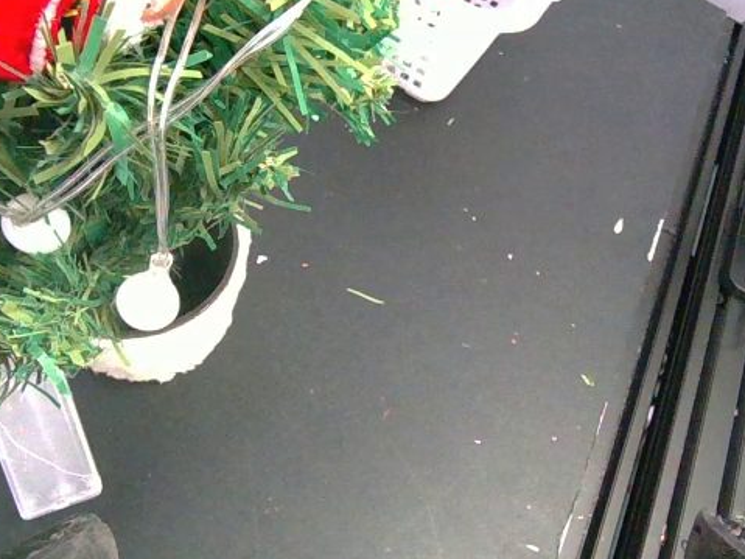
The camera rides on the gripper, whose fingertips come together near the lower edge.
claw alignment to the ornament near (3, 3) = 7 centimetres left and 8 centimetres up.
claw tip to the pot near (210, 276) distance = 21 centimetres.
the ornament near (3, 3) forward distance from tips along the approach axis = 5 centimetres.
